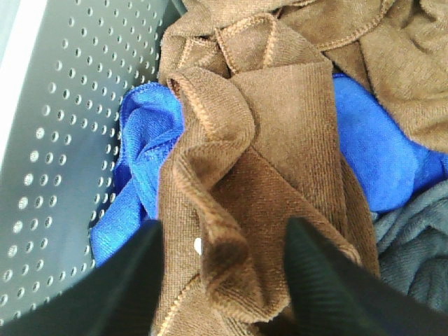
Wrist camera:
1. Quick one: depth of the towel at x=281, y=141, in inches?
7.1 inches
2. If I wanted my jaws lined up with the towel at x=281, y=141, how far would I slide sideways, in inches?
Right by 1.2 inches
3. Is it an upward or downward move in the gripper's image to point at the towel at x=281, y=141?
Up
